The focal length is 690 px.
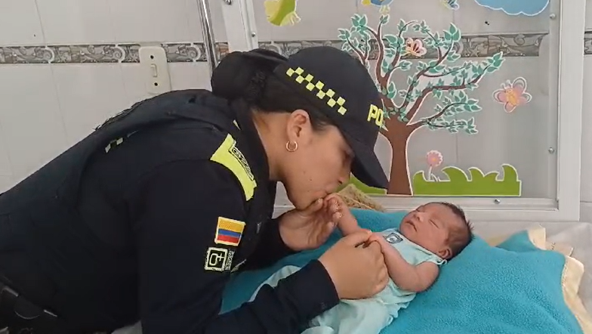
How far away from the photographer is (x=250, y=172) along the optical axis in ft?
3.43

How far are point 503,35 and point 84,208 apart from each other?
0.97m

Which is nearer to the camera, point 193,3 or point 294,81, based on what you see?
point 294,81

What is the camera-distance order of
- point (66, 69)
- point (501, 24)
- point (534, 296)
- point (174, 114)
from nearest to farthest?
1. point (174, 114)
2. point (534, 296)
3. point (501, 24)
4. point (66, 69)

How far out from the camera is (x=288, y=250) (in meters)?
1.40

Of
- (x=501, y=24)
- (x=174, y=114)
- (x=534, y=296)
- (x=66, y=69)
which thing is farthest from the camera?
(x=66, y=69)

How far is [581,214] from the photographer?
1641 mm

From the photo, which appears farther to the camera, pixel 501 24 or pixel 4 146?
pixel 4 146

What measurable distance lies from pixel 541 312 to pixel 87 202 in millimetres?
800

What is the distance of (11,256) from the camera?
3.57 ft

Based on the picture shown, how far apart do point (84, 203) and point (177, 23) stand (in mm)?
794

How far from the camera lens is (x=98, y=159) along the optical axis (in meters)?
1.04

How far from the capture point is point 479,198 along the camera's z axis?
1.66 metres

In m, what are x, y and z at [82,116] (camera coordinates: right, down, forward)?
(-0.59, -0.14, 1.91)

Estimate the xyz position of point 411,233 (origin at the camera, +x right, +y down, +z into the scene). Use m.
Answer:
(0.24, 0.14, 1.43)

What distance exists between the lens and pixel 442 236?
4.69ft

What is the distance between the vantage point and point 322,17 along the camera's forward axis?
1.58m

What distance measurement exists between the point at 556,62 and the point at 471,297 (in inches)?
22.1

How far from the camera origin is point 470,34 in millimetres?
1519

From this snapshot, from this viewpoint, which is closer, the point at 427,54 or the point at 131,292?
the point at 131,292

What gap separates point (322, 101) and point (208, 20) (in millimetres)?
642

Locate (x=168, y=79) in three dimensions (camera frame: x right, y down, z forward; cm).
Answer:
(-33, -23, 179)

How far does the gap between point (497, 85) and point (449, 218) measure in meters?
0.33
